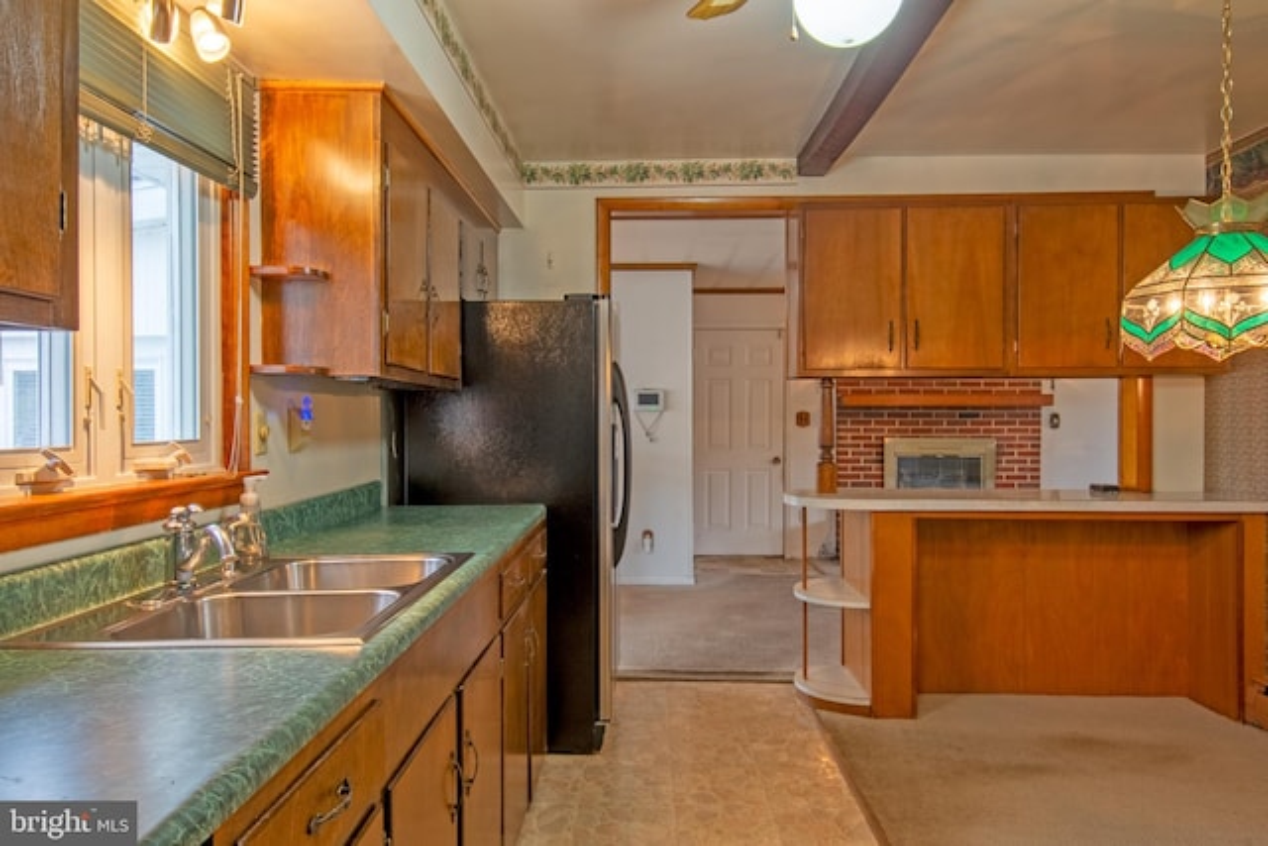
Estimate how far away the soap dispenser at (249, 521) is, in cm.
175.1
